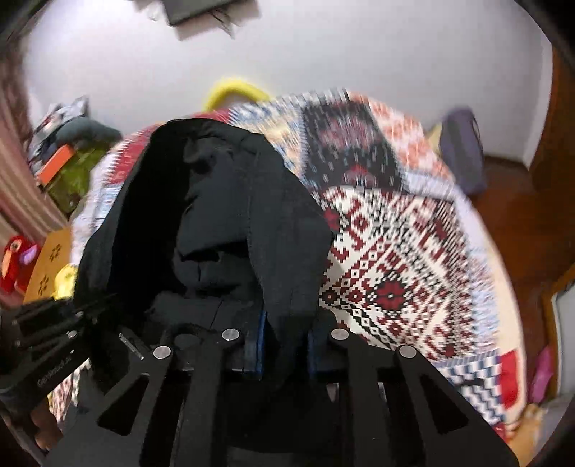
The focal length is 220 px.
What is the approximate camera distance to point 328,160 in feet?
0.95

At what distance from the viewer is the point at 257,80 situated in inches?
34.91

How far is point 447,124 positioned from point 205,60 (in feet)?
4.10

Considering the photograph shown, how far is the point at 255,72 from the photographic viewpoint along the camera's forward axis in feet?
2.78

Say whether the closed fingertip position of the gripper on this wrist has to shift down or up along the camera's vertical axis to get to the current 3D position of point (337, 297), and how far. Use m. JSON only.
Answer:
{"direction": "down", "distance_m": 0.026}

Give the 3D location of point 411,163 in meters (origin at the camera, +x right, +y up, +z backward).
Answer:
(0.199, 0.114, -0.282)

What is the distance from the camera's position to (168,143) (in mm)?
178

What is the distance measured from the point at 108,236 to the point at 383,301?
10.86 inches

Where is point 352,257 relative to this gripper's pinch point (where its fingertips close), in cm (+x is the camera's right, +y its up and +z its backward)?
(7.9, 1.5, -11.0)

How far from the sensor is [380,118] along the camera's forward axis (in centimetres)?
34.3

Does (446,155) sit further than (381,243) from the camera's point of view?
Yes

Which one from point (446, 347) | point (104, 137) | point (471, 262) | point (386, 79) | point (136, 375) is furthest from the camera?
point (104, 137)

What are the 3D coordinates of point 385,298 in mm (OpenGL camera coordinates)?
(115, -67, -218)

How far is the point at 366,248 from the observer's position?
0.791 ft

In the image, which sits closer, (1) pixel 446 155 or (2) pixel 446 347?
(2) pixel 446 347

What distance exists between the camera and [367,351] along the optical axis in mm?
68

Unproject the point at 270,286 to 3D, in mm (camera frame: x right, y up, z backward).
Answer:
(-5, -22, -99)

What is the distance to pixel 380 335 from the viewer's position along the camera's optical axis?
0.610 ft

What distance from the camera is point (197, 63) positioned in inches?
31.16

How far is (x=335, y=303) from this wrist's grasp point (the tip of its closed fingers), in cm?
10.5

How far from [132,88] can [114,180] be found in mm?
1055

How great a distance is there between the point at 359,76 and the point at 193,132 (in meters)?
1.03

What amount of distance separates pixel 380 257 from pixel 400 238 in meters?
0.04

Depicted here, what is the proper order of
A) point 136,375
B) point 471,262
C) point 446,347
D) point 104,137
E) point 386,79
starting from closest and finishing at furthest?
point 136,375 < point 446,347 < point 471,262 < point 386,79 < point 104,137

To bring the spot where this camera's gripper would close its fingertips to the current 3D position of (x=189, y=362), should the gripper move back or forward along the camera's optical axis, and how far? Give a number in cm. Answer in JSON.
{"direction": "back", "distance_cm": 6.4}

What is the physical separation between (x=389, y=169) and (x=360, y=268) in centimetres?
14.8

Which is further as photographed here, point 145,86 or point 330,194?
point 145,86
